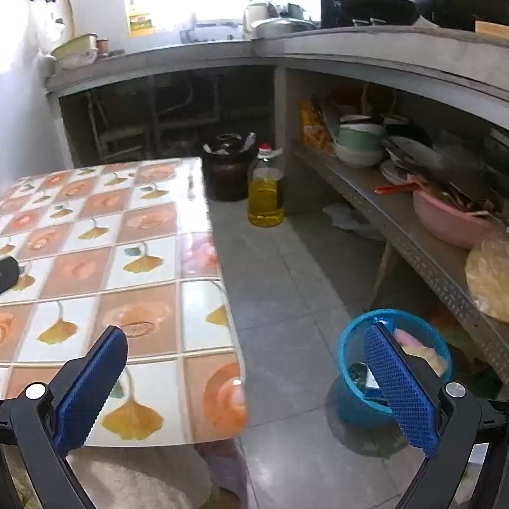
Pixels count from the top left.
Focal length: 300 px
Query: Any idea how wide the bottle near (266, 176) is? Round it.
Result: 0.14 meters, roughly.
